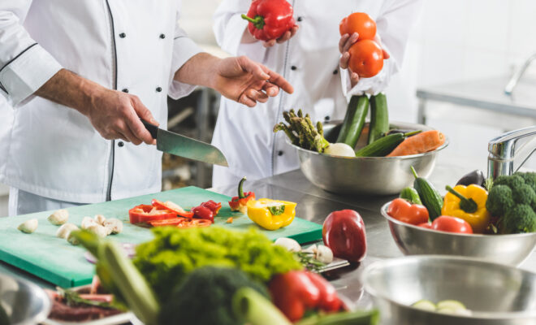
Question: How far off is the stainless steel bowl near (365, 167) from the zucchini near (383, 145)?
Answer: 0.10 m.

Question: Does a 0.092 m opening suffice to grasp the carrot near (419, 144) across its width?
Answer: Yes.

